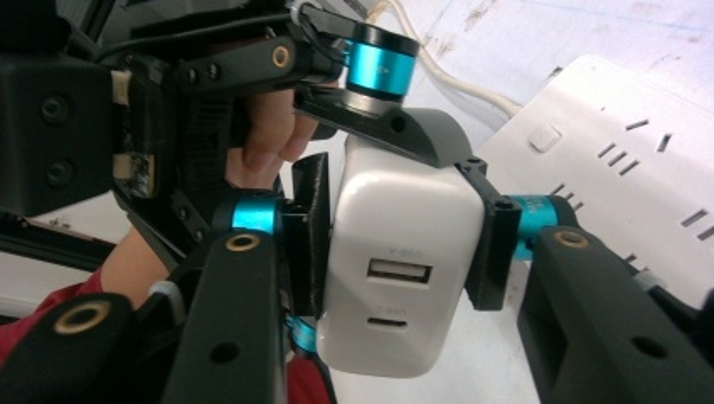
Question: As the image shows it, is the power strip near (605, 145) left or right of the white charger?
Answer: right

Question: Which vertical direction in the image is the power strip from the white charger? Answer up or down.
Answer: up

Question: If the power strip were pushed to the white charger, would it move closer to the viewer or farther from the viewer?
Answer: closer

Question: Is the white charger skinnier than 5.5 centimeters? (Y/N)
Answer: Y

